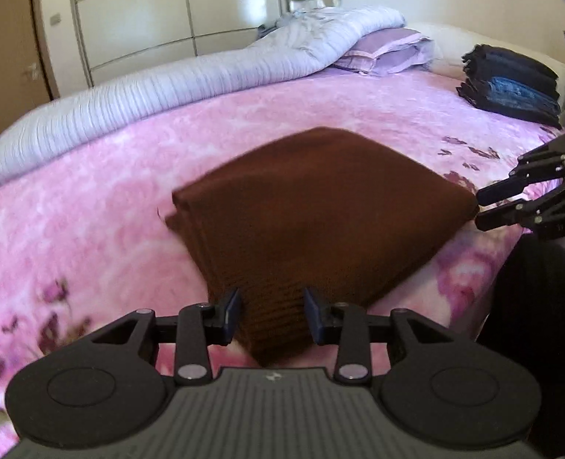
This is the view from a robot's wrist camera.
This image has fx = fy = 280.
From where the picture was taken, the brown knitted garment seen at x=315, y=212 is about 22 cm away.
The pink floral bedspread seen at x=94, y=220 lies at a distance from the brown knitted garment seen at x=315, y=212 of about 29 cm.
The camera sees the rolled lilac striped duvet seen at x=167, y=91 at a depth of 66 cm.
